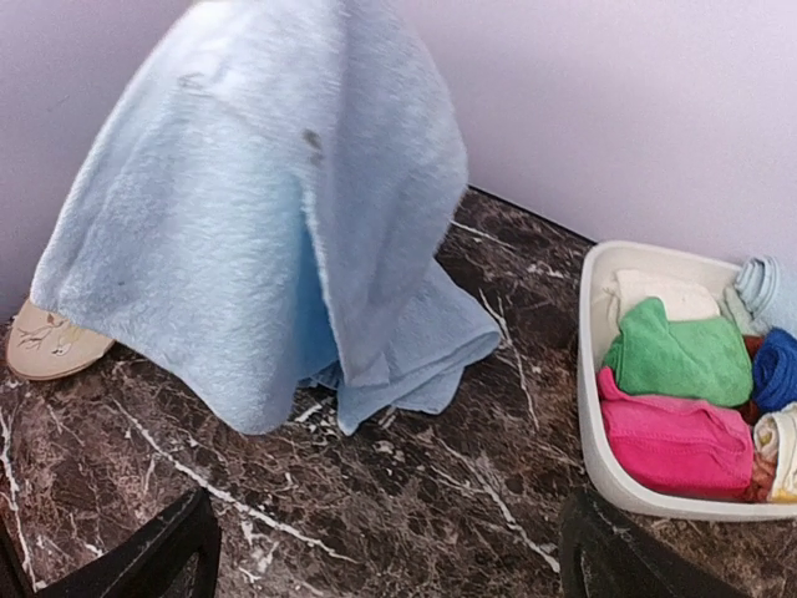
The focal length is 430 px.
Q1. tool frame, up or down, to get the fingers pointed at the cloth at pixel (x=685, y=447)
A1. The gripper should go down.

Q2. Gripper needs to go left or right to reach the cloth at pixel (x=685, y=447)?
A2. Going by the photo, right.

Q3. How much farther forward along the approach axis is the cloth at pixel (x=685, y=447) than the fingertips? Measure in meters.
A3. 0.120 m more.

